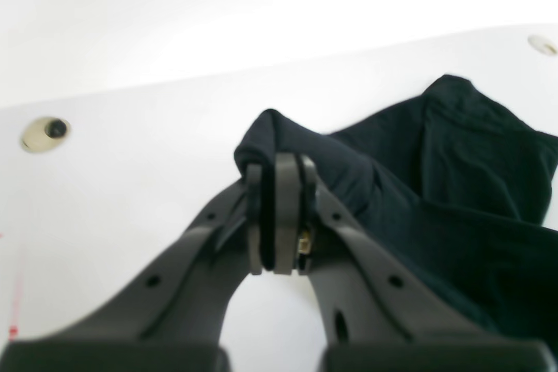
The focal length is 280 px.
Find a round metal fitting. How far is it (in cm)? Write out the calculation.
Location: (45, 133)
Opposite edges: (20, 142), (68, 126)
Apparent size = √((68 − 20)² + (142 − 126)²) = 51 px
Physical size ≈ 7.2 cm
Distance from the camera = focal length × physical size ÷ apparent size = 280 × 7.2 ÷ 51 = 39.5 cm
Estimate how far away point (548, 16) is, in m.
0.547
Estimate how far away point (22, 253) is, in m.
0.326
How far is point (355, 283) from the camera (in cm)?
6.9
